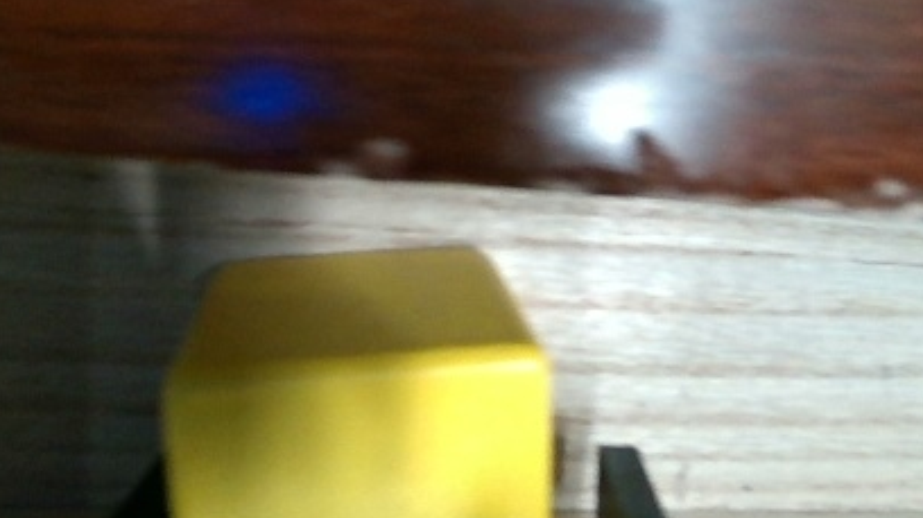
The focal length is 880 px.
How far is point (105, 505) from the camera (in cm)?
15.9
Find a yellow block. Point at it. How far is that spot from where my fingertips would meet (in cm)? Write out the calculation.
Where the fingertips would meet: pixel (411, 485), depth ≈ 16.4 cm
Yellow block: pixel (356, 401), depth ≈ 10.8 cm
Ahead = object depth − fingertip depth = 10.8 − 16.4 = -5.6 cm
Right of the fingertips ≈ -0.3 cm
Down from the fingertips ≈ -3.1 cm
Distance = √(ahead² + right² + down²) = √((-5.6)² + (-0.3)² + (-3.1)²) = 6.4 cm
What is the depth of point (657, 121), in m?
0.070
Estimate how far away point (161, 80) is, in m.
0.064
